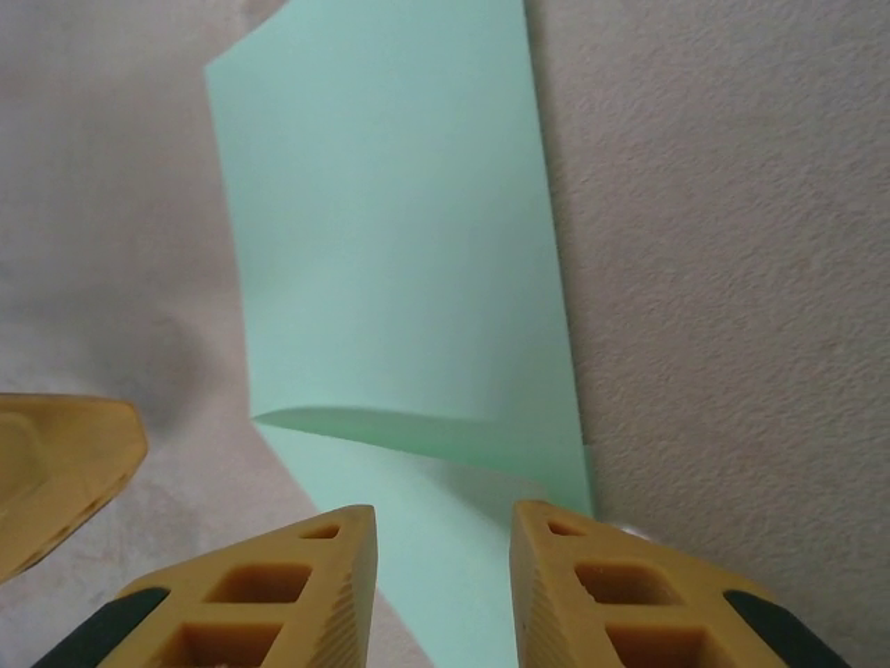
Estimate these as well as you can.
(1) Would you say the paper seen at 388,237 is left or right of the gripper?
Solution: Left
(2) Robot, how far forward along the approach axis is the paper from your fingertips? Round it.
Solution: 5 cm
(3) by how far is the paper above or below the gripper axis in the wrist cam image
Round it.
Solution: Up by 4 cm
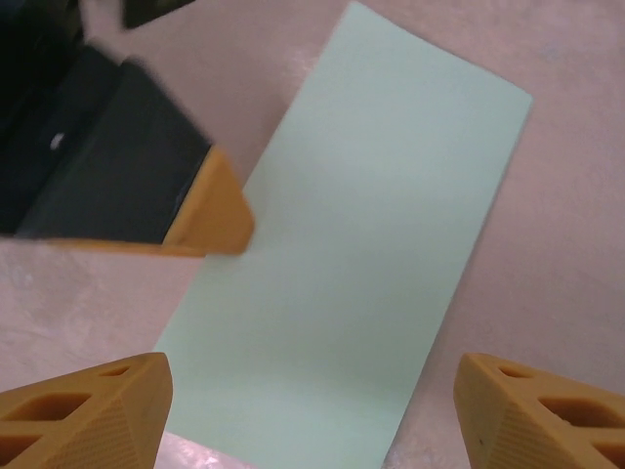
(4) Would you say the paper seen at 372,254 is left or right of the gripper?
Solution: Right
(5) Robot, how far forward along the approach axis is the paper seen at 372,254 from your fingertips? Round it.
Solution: 9 cm
